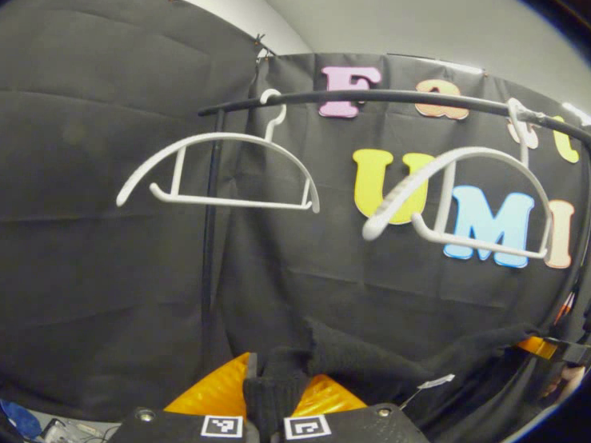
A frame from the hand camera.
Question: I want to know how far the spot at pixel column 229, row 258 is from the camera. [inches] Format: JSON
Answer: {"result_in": 41.5}

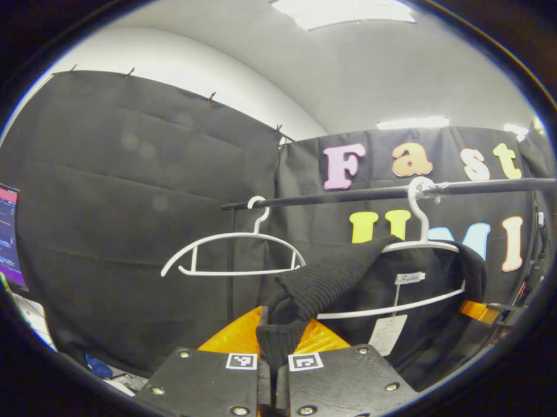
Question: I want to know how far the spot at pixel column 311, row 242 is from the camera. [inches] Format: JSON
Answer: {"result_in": 41.4}

